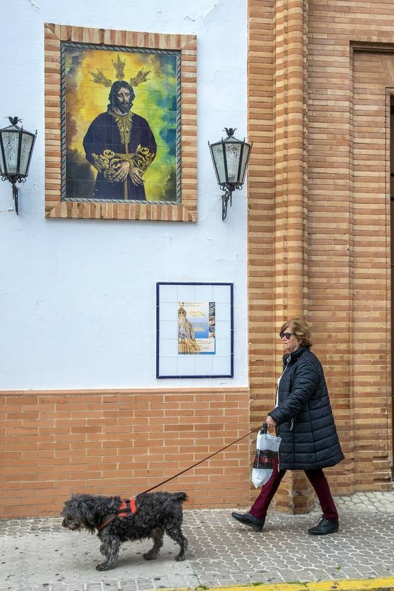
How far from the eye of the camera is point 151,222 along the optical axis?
22.1ft

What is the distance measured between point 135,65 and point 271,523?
14.8ft

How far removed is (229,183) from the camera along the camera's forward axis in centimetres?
650

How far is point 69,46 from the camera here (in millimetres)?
6656

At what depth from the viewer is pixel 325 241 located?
698 centimetres

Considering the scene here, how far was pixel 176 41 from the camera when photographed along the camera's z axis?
677cm

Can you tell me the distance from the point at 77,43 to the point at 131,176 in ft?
4.45

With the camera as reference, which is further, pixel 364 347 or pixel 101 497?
pixel 364 347

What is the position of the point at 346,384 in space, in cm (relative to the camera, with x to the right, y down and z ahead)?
(150, 89, 698)

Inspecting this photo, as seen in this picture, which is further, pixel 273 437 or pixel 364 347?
pixel 364 347

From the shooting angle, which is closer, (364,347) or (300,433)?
(300,433)

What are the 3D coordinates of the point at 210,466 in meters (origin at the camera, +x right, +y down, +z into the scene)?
(0.13, 1.64, 6.68)

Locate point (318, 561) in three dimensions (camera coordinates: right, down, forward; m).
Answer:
(0.92, 2.02, 5.30)

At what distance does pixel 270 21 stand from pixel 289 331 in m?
3.22

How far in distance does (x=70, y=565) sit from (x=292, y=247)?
344 cm

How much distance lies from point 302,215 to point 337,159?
792 mm

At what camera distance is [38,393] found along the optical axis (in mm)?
6414

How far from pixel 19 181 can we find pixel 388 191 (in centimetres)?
375

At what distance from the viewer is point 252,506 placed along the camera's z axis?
6215mm

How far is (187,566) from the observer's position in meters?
5.20

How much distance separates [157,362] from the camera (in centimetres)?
666
